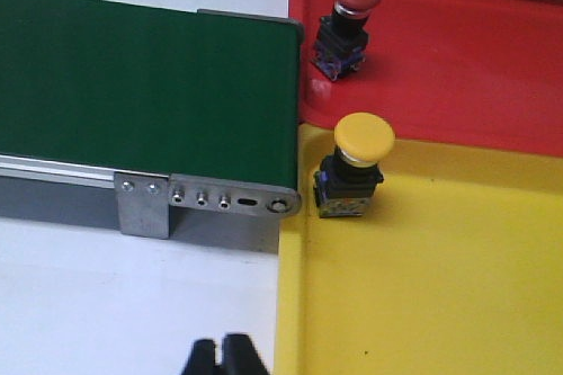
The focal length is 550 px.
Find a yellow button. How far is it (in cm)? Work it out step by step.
Position in the image: (365, 135)
Edges: (344, 115), (384, 155)
Span in the image = √((384 - 344)² + (155 - 115)²) = 57 px
True span ≈ 3.7 cm
Distance = focal length · true span / span in the image = 550 · 3.7 / 57 = 35.7 cm
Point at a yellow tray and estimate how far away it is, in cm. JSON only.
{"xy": [428, 355], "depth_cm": 35.2}
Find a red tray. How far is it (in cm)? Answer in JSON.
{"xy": [465, 68], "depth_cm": 50.0}
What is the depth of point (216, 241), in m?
0.391
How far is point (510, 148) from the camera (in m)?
0.411
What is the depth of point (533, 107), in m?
0.477
